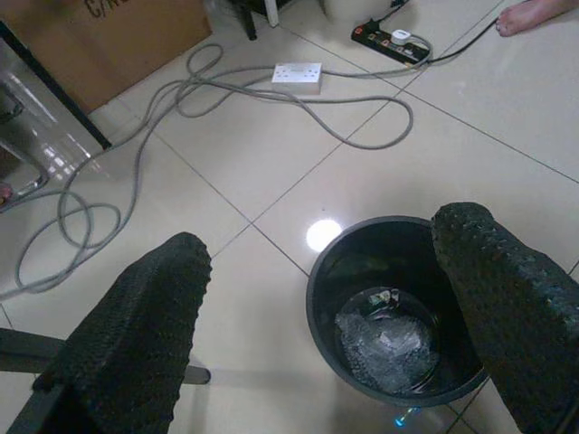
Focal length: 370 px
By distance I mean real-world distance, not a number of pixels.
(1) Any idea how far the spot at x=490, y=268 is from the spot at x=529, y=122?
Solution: 97.1 cm
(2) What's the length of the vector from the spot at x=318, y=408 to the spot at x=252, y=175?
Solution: 52.7 cm
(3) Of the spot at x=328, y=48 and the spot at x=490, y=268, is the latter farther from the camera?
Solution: no
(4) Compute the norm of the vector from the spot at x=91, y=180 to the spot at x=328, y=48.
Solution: 75.9 cm
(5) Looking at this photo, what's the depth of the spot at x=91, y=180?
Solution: 95.7 cm
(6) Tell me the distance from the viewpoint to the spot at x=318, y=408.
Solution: 63.6 cm
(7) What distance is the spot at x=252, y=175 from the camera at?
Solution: 90.0 cm
